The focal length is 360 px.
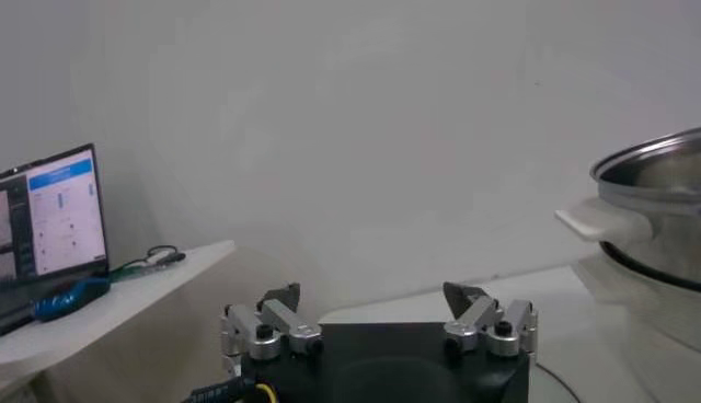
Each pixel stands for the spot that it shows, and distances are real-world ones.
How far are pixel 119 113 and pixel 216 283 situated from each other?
414 millimetres

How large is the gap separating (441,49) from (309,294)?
1.739 feet

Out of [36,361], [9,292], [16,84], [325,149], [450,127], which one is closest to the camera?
[36,361]

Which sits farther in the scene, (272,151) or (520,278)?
(272,151)

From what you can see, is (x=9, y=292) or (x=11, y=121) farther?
(x=11, y=121)

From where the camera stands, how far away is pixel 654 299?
282mm

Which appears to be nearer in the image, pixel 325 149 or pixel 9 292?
pixel 325 149

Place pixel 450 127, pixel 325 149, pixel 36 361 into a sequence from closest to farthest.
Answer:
pixel 36 361 < pixel 450 127 < pixel 325 149

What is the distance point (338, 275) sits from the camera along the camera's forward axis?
2.403 feet

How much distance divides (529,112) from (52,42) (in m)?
0.960

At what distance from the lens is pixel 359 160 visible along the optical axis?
675 millimetres

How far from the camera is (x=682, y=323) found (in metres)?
0.266

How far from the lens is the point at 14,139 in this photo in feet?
2.679

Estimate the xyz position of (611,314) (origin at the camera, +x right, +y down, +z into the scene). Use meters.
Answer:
(0.343, 0.146, 0.473)

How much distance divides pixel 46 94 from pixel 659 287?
108.0 centimetres

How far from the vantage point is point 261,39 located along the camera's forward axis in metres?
0.662

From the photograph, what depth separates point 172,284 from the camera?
48.8cm

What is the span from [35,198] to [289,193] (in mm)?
539

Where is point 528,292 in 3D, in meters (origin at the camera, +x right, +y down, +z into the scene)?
(0.286, 0.144, 0.586)

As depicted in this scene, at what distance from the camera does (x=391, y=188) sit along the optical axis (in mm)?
675

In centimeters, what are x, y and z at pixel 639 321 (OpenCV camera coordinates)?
(25.6, 10.4, 31.9)

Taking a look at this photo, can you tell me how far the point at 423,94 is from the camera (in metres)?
0.629

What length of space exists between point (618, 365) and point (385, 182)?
426 mm
